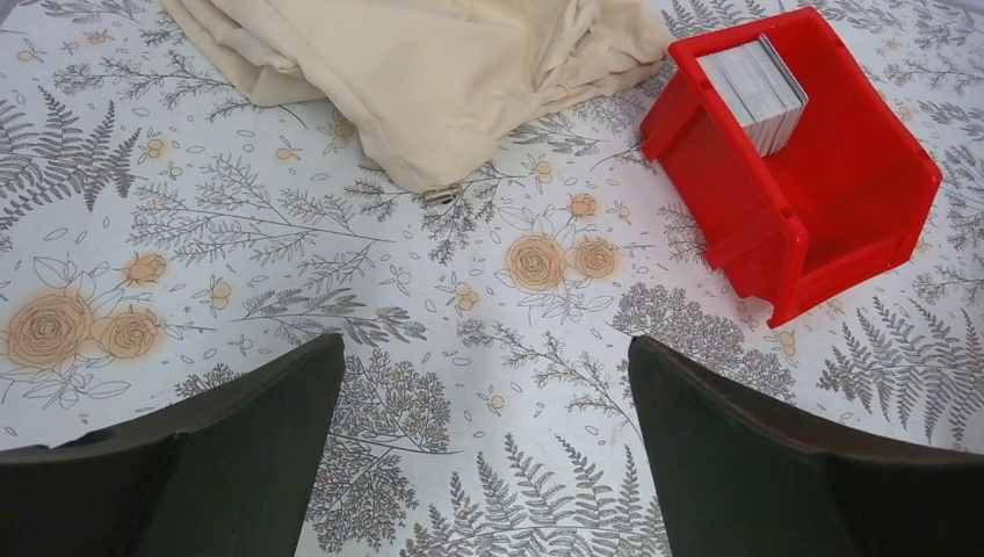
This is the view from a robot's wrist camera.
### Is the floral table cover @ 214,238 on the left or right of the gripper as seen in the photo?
Left.

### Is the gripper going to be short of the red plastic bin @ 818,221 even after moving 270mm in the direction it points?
No.

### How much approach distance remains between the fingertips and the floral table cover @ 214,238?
About 13.3cm.

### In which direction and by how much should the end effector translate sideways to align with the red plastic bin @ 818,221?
Right 23.8cm.

